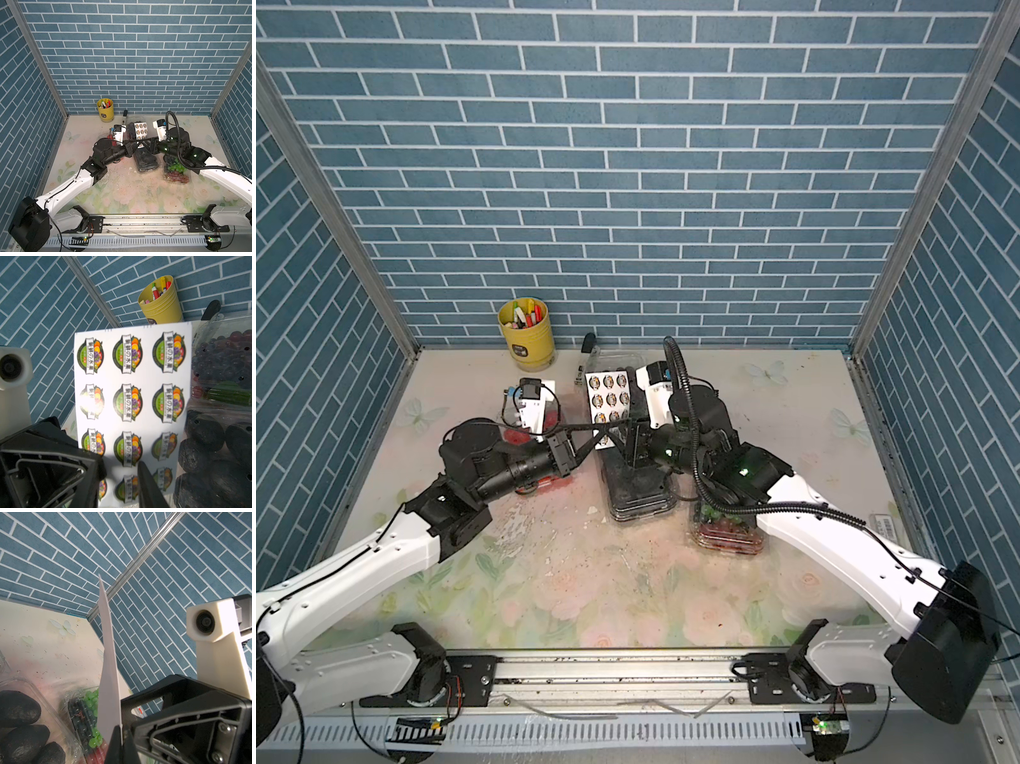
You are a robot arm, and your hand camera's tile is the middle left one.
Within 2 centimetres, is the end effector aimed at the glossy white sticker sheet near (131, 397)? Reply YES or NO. NO
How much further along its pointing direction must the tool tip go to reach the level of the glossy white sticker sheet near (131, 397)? Close to 0.5 inches.
